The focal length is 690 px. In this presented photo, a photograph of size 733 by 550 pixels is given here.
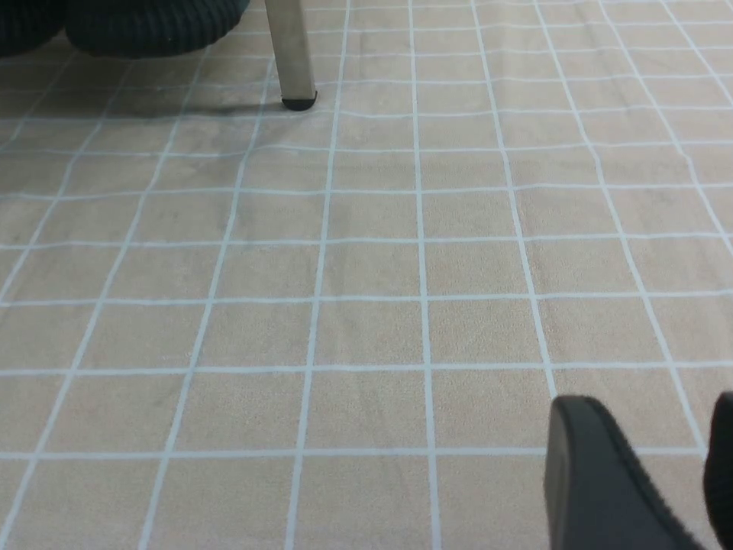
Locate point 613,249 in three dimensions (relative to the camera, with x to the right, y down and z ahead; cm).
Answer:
(11.8, -1.2, 33.0)

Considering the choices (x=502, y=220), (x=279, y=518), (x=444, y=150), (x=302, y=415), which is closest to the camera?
(x=279, y=518)

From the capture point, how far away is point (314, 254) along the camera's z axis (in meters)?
0.335

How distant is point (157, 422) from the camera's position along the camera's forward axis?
267mm

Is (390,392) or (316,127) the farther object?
(316,127)

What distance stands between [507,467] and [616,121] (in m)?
0.252

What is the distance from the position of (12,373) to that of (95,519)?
0.084 m

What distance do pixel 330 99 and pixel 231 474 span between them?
0.883ft

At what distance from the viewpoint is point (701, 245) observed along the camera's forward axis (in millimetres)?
330

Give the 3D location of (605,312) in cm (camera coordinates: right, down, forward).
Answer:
(10.4, 1.6, 30.0)

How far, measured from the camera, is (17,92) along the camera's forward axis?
0.467 m

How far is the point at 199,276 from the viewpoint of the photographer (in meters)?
0.326

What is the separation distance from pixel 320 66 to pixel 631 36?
8.74 inches

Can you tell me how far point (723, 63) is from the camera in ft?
1.515

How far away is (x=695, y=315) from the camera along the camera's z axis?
0.297 m

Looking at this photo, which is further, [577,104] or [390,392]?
[577,104]

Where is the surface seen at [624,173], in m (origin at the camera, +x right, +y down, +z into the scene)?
(0.140, -0.055, 0.375)

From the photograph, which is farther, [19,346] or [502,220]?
[502,220]

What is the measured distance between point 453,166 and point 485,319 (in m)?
0.117

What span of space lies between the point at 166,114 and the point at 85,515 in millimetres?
271

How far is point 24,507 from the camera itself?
243mm

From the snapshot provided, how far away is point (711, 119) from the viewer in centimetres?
41.2

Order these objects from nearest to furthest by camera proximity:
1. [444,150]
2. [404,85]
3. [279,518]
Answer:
[279,518]
[444,150]
[404,85]
